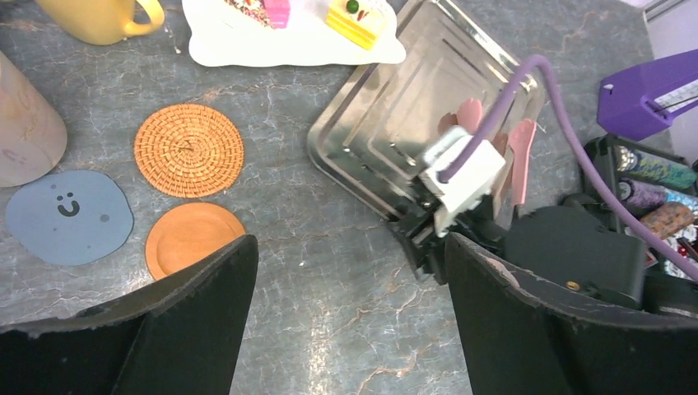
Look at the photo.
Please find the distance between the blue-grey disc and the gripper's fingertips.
The blue-grey disc is 28.9 cm away.
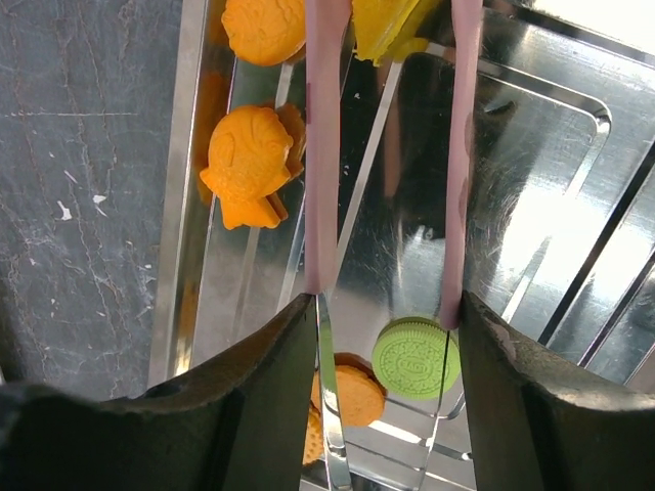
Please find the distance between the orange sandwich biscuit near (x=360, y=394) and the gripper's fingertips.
The orange sandwich biscuit near (x=360, y=394) is 10.8 cm away.
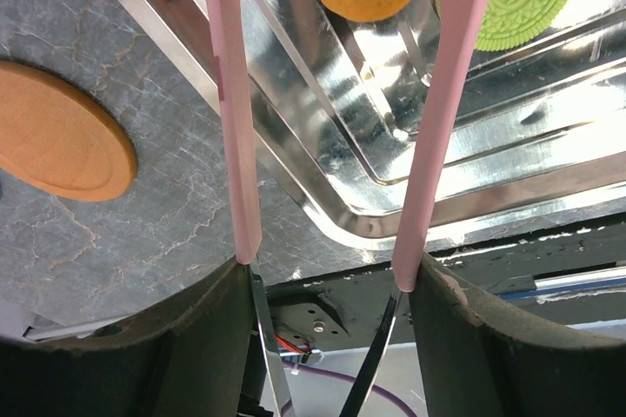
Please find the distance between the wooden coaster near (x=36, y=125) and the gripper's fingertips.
The wooden coaster near (x=36, y=125) is 16.9 cm away.
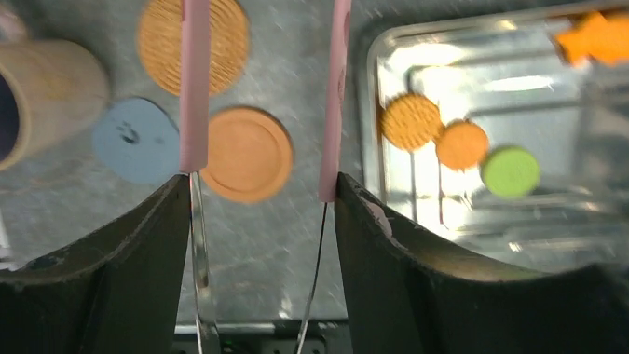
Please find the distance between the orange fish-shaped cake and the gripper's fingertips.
The orange fish-shaped cake is 31.2 cm away.
